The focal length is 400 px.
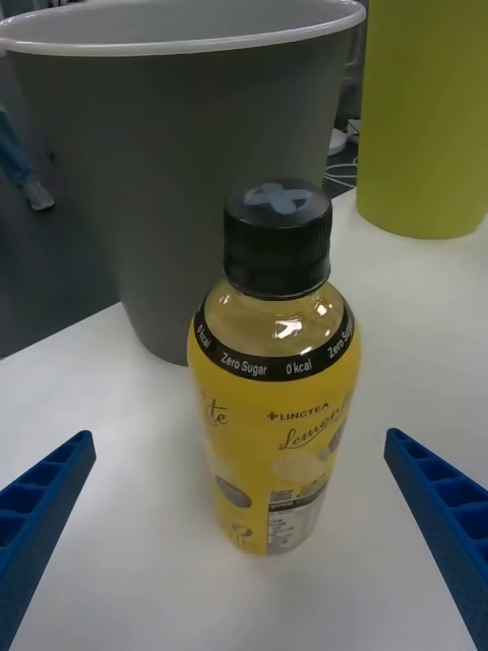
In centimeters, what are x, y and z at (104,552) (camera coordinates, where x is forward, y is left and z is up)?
(23.6, 8.2, -13.5)

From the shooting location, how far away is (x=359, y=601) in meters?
0.213

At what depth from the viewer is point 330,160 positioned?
98.50 inches

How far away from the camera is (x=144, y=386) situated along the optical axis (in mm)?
325

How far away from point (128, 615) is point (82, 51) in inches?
10.73

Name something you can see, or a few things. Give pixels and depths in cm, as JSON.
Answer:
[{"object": "bottle", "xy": [275, 407], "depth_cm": 12.4}, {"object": "gray bin", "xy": [173, 154], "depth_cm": 19.3}]

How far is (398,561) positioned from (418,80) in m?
0.385

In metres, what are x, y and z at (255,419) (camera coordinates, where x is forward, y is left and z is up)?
(0.129, -0.004, -0.030)

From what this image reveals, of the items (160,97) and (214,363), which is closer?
(214,363)

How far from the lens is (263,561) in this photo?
0.229 m

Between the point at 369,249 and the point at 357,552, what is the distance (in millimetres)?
320

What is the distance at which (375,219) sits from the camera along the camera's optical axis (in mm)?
481

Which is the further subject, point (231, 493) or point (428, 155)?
point (428, 155)

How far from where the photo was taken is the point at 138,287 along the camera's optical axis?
0.277 meters

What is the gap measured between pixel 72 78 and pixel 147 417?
0.220m

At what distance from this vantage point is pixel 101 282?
5.612 ft

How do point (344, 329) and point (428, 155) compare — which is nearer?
point (344, 329)

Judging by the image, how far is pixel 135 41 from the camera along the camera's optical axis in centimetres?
30.5
